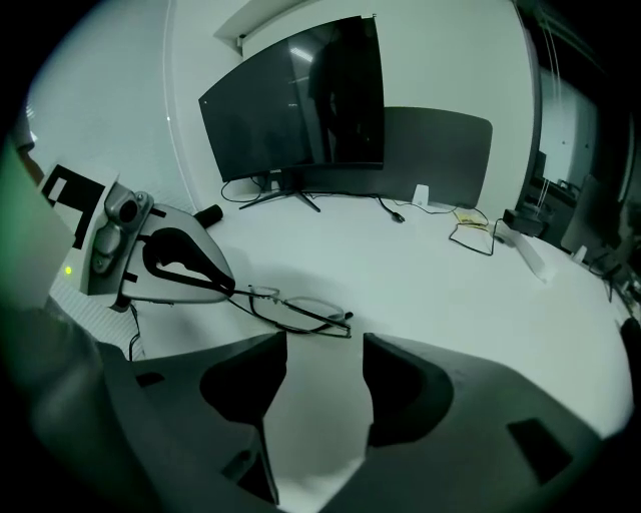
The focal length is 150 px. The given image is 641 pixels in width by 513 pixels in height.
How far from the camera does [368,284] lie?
188mm

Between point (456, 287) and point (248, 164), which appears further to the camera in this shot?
point (248, 164)

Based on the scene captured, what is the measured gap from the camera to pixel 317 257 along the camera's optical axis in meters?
0.245

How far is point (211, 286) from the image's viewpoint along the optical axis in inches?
5.01

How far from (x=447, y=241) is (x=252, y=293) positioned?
34.3 cm

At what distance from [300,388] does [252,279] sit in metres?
0.166

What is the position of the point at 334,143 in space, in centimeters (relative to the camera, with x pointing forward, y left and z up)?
(31.8, -2.7, 27.9)

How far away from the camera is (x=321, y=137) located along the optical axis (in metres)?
0.318

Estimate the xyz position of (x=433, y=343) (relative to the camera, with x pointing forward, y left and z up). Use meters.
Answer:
(0.116, -0.105, -0.081)

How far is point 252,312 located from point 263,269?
8.0cm

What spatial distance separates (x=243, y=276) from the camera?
0.227 meters

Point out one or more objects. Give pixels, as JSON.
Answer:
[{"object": "glasses", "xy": [298, 312]}]

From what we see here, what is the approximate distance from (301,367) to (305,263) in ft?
0.485

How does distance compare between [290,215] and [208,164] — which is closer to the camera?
[290,215]

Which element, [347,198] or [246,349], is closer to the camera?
[246,349]

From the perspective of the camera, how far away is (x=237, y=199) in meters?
0.627

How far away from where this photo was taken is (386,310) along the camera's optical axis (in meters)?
0.155

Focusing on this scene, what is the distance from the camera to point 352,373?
10.9cm
